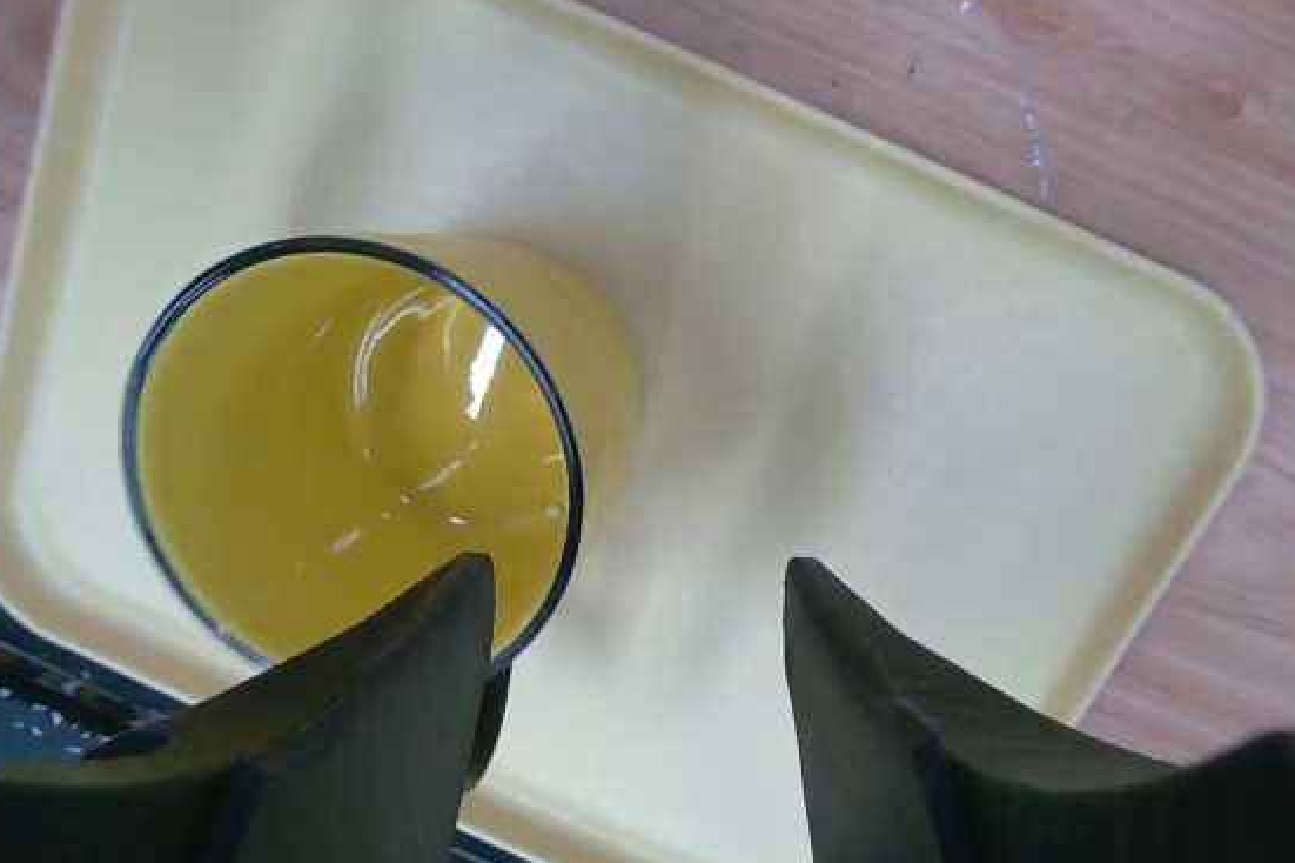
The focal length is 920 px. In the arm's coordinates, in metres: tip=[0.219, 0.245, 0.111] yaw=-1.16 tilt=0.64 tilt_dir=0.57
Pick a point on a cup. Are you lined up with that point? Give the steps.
Cup: at (353, 457)
Spot straight below the gripper: (692, 450)
Offset right in the picture: about -0.085 m
Offset up in the picture: about 0.000 m
Picture right, in the arm's axes = (cos(yaw), sin(yaw)) = (cos(-1.16), sin(-1.16)) = (0.399, -0.917)
Picture up, in the arm's axes = (-sin(yaw), cos(yaw)) = (0.917, 0.399)
Move = offset right * picture right + offset up * picture up = -0.085 * (0.399, -0.917) + 0.000 * (0.917, 0.399) = (-0.034, 0.078) m
Goal = tip + move = (0.219, 0.245) + (-0.034, 0.078) = (0.185, 0.323) m
Distance to move = sqrt((-0.034)^2 + 0.078^2) = 0.085 m
Lined up (within 0.02 m)? 0.085 >= 0.02, so no
